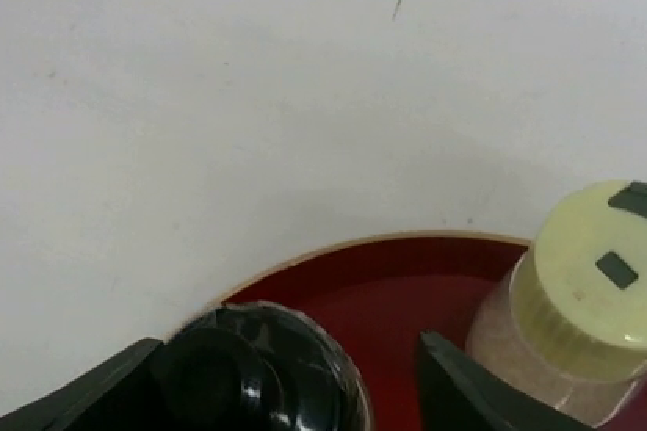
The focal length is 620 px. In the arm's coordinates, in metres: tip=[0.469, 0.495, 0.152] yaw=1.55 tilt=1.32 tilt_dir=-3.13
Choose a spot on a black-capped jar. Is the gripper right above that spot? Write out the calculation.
Black-capped jar: pixel (262, 430)
Where the gripper would land: (294, 360)
Error right in the image ≈ -0.006 m
Error up in the image ≈ -0.019 m
Image right, in the arm's axes = (cos(yaw), sin(yaw)) = (cos(1.55), sin(1.55)) = (0.021, 1.000)
Image up, in the arm's axes = (-sin(yaw), cos(yaw)) = (-1.000, 0.021)
Move = error right × image right + error up × image up = -0.006 × (0.021, 1.000) + (-0.019) × (-1.000, 0.021) = (0.019, -0.006) m
Goal = tip + move = (0.469, 0.495) + (0.019, -0.006) = (0.488, 0.489) m
Distance to move = √(0.019² + (-0.006)²) = 0.01992 m
Lined up (within 0.02 m)? 0.01992 < 0.02, so yes
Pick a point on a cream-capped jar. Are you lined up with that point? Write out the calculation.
Cream-capped jar: pixel (605, 289)
Where the gripper would land: (294, 360)
Error right in the image ≈ 0.079 m
Error up in the image ≈ 0.015 m
Image right, in the arm's axes = (cos(yaw), sin(yaw)) = (cos(1.55), sin(1.55)) = (0.021, 1.000)
Image up, in the arm's axes = (-sin(yaw), cos(yaw)) = (-1.000, 0.021)
Move = error right × image right + error up × image up = 0.079 × (0.021, 1.000) + 0.015 × (-1.000, 0.021) = (-0.013, 0.079) m
Goal = tip + move = (0.469, 0.495) + (-0.013, 0.079) = (0.456, 0.574) m
Distance to move = √((-0.013)² + 0.079²) = 0.080 m
Lined up (within 0.02 m)? 0.080 ≥ 0.02, so no
